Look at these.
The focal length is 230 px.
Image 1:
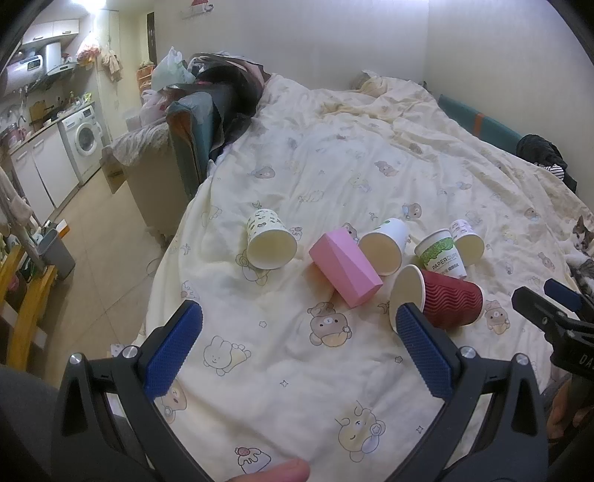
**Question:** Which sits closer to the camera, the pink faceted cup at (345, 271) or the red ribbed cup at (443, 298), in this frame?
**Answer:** The red ribbed cup is closer to the camera.

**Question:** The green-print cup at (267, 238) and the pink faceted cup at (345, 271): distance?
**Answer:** It comes to 11.0 centimetres.

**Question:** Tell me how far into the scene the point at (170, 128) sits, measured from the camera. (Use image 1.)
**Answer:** Close to 43.3 centimetres.

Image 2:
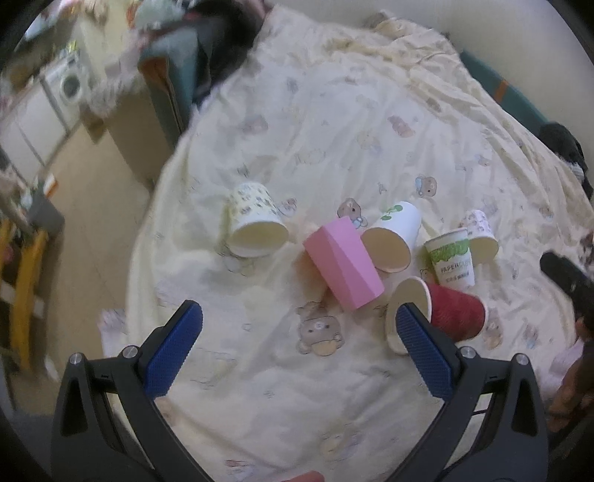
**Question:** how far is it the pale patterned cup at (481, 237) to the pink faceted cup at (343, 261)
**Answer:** approx 23.0 centimetres

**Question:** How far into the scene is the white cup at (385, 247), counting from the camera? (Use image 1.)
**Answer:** About 30.2 centimetres from the camera.

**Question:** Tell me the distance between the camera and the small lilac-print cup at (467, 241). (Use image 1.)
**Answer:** 31.7 centimetres, roughly.

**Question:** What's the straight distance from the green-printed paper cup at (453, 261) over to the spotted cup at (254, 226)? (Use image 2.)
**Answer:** Somewhere around 25.5 centimetres.

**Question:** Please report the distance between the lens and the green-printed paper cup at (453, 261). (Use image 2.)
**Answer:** 25.1 centimetres, roughly.

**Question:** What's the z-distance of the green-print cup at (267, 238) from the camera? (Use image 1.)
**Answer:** The green-print cup at (267, 238) sits about 30.1 centimetres away.

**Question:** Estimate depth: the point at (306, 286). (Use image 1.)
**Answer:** 31.3 centimetres or so.

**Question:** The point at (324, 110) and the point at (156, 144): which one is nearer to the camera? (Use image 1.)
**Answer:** The point at (156, 144) is closest.

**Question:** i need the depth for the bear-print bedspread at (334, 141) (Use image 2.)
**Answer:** Estimated at 39.3 centimetres.

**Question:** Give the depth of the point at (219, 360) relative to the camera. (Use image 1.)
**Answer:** The point at (219, 360) sits about 20.4 centimetres away.

